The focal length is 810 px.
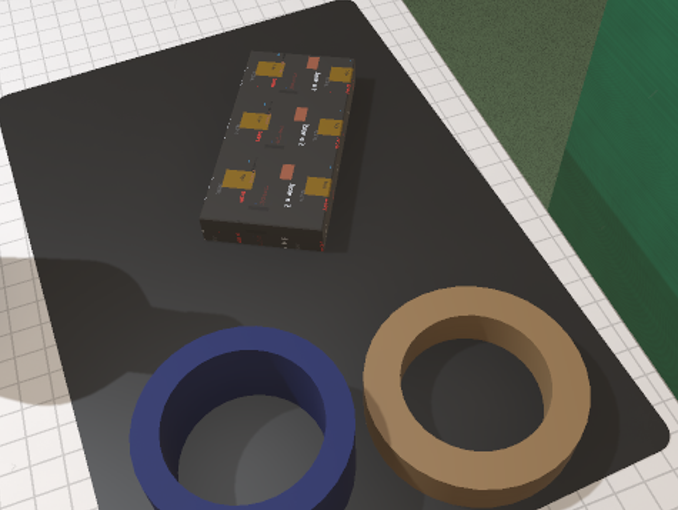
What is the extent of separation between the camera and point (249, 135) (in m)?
0.517

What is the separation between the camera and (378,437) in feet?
1.308

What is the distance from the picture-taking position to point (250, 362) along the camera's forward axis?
403 millimetres

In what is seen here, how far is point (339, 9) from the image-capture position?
0.626m

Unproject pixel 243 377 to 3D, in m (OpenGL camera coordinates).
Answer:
(-0.049, -0.063, -0.416)

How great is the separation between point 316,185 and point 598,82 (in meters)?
0.645

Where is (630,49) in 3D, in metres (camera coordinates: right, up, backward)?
(0.335, 0.237, -0.929)

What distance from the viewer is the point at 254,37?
608mm

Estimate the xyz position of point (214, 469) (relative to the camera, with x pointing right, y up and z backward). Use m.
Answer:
(-0.062, -0.107, -0.409)

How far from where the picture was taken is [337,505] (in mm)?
375

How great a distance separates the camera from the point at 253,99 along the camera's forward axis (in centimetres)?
53.6

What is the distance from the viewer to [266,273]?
1.572 feet

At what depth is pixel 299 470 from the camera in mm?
407
